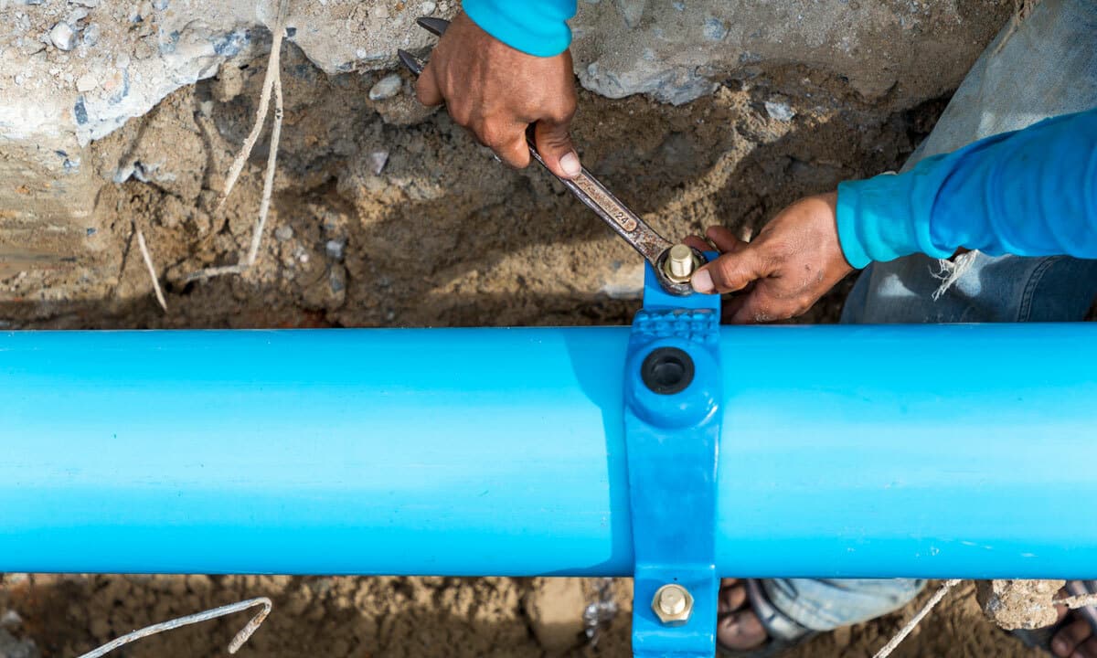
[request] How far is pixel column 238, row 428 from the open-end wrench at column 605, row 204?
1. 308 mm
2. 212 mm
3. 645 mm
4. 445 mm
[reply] 1.
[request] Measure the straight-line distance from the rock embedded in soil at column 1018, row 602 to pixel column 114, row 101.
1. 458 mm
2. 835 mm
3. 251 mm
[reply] 2.
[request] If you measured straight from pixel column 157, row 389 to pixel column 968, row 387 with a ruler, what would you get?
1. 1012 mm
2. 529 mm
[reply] 2.
